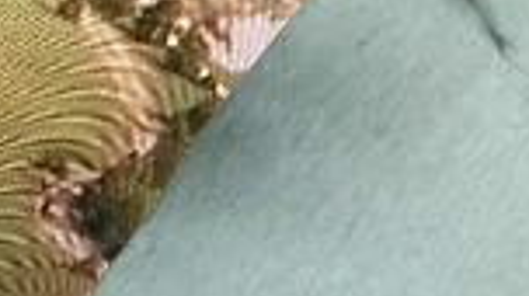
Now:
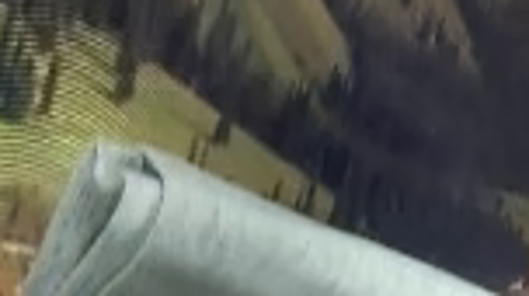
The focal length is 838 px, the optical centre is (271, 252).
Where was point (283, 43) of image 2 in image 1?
out of view
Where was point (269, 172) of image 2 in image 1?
out of view
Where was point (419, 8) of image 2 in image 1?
out of view
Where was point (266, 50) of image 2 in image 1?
out of view
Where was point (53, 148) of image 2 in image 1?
out of view
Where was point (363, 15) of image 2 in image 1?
out of view
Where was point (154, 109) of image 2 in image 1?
out of view
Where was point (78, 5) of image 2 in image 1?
out of view
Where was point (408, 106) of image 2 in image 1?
out of view
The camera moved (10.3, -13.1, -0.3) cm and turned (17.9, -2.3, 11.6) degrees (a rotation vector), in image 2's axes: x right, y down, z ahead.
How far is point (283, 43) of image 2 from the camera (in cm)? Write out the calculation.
Match in image 1: out of view, so can't triangulate
Depth by eye: about 27.3 cm
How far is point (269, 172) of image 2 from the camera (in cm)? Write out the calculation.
Match in image 1: out of view, so can't triangulate
Depth by eye: about 28.1 cm
